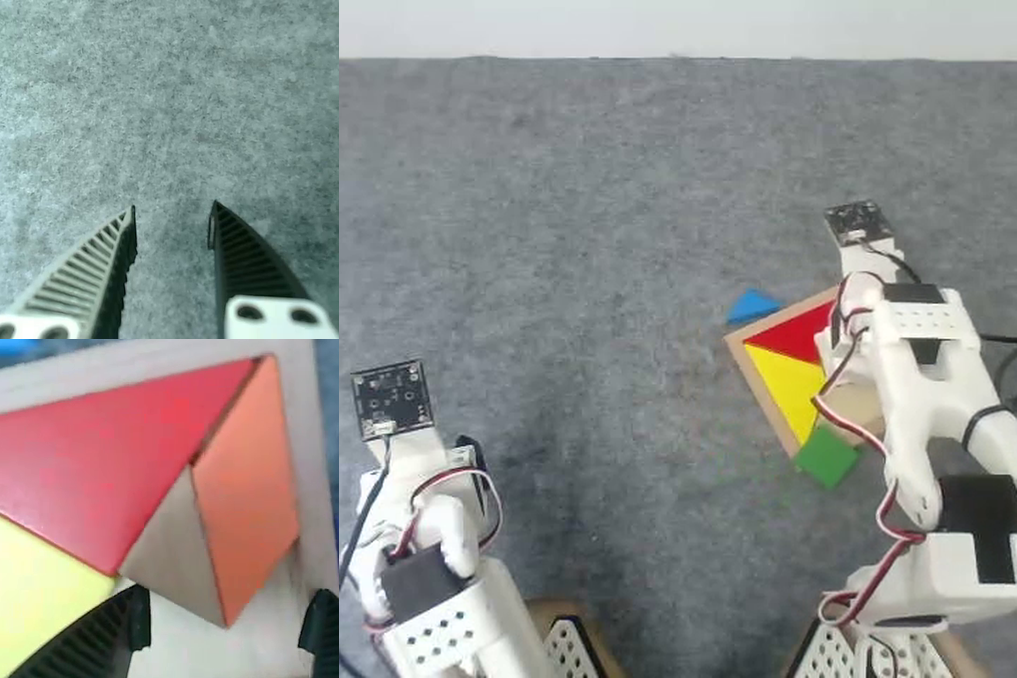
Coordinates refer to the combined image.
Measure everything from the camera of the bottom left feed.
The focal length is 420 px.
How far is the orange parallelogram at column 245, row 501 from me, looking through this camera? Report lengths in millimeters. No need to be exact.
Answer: I'd say 120 mm.
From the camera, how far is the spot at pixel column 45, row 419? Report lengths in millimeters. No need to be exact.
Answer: Roughly 115 mm.
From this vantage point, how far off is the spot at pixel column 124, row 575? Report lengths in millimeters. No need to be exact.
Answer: Depth: 126 mm.
